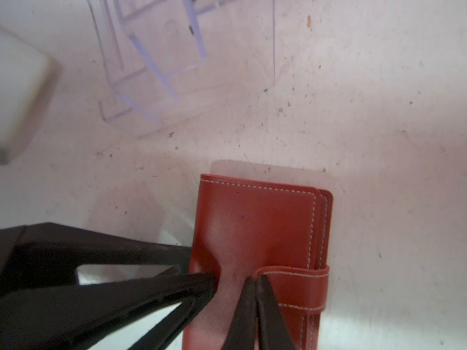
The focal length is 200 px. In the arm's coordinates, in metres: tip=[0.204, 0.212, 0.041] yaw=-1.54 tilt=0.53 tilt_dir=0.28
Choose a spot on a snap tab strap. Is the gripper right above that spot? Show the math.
Snap tab strap: at (298, 285)
Where the gripper would land: (255, 272)
Error right in the image: about 0.023 m
Error up in the image: about -0.005 m
Image right, in the arm's axes = (cos(yaw), sin(yaw)) = (cos(-1.54), sin(-1.54)) = (0.031, -1.000)
Image up, in the arm's axes = (-sin(yaw), cos(yaw)) = (1.000, 0.031)
Move = error right * image right + error up * image up = 0.023 * (0.031, -1.000) + (-0.005) * (1.000, 0.031) = (-0.004, -0.023) m
Goal = tip + move = (0.204, 0.212) + (-0.004, -0.023) = (0.200, 0.189) m
Distance to move = sqrt((-0.004)^2 + (-0.023)^2) = 0.023 m
Lined up (within 0.02 m)? 0.023 >= 0.02, so no
